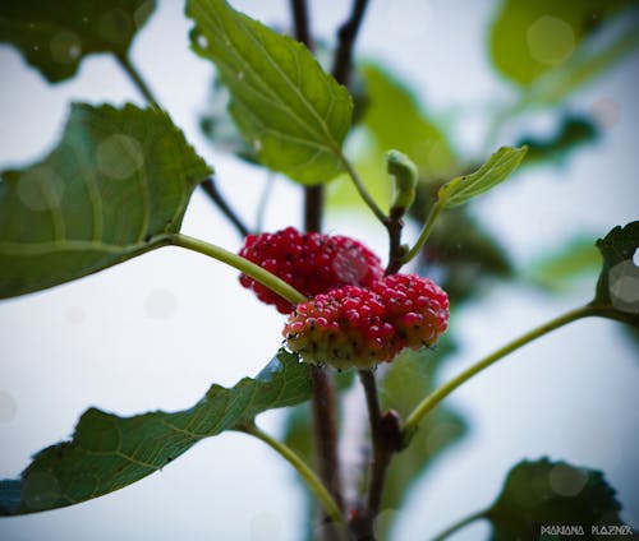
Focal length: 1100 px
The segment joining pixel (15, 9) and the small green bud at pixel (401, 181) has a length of 9 centimeters.
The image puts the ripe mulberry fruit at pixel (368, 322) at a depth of 15 centimeters.
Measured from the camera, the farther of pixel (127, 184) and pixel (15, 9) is pixel (15, 9).
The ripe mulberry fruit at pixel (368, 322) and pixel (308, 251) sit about 2 centimeters from each other.
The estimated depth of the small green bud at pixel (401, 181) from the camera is 16 centimeters.
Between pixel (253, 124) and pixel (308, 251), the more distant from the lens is pixel (253, 124).
